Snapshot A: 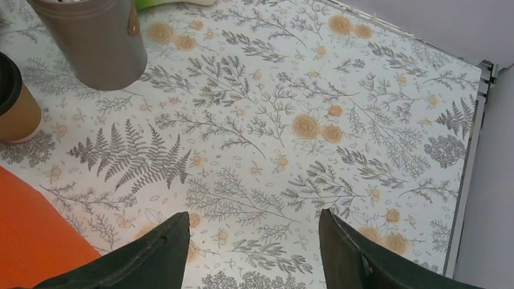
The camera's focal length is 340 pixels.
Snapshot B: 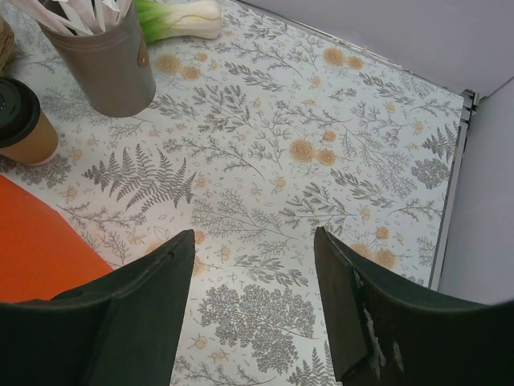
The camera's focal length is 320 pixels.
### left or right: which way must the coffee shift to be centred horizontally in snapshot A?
right

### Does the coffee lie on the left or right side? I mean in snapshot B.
left

